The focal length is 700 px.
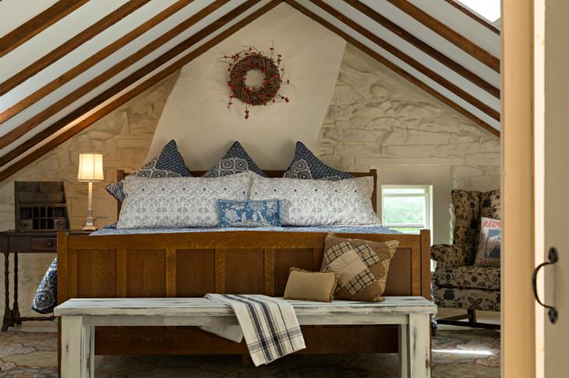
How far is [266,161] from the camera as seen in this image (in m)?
5.66

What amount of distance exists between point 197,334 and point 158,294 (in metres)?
0.29

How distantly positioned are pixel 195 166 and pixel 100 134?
0.89m

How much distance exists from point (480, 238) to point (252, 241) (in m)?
2.20

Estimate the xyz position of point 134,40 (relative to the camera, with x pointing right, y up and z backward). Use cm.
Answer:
(-95, 94, -441)

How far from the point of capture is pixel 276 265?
11.4 ft

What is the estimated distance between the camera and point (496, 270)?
4531mm

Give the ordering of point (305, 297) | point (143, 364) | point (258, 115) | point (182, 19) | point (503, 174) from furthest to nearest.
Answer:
point (258, 115) → point (182, 19) → point (143, 364) → point (305, 297) → point (503, 174)

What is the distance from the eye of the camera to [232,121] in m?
5.68

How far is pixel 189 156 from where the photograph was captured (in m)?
5.61

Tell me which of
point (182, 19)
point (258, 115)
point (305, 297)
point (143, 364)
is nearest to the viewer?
point (305, 297)

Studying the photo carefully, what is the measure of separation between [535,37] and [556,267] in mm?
615

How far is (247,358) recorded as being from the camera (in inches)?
144

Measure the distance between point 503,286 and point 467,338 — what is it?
294 centimetres

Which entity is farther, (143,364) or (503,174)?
(143,364)

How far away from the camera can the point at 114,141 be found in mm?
5844

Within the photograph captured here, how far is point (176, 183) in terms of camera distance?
189 inches

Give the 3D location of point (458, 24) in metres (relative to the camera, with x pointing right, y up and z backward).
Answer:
(0.99, 0.94, -3.97)

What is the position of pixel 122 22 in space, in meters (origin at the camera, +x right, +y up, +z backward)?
(-0.93, 0.96, -4.02)

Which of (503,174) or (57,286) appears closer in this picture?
(503,174)

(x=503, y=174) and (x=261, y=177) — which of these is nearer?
(x=503, y=174)

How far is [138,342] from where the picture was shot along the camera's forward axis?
3365mm

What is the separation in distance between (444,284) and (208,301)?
6.72ft
